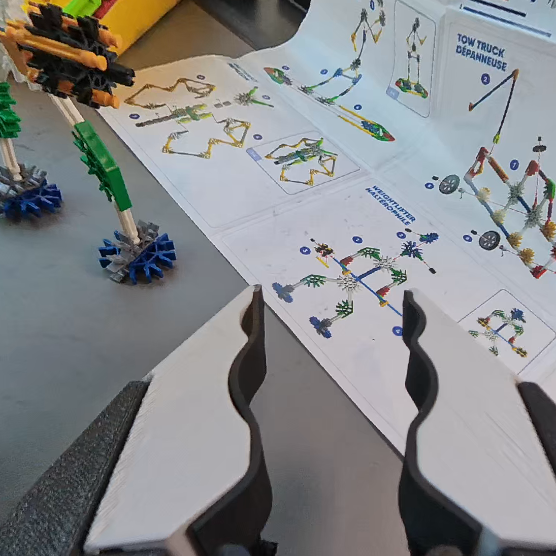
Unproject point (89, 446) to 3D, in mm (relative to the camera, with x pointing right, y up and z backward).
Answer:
(-34, -33, -79)

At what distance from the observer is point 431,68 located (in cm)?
31.0

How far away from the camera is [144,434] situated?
0.264ft

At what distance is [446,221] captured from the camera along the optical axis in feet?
0.959

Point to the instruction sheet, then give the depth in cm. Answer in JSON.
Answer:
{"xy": [509, 164], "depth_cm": 27.8}

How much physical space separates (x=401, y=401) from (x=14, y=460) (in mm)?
168

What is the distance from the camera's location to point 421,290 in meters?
0.248

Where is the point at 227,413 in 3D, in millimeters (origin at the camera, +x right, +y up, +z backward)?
(-10, -29, -84)

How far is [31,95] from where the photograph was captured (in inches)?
13.45

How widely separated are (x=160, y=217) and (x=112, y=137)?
87 millimetres

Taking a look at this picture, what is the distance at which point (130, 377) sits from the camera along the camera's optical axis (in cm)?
19.6

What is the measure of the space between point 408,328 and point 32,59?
132 millimetres

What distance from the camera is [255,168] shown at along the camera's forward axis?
0.312 m

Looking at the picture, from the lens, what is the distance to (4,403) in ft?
0.606
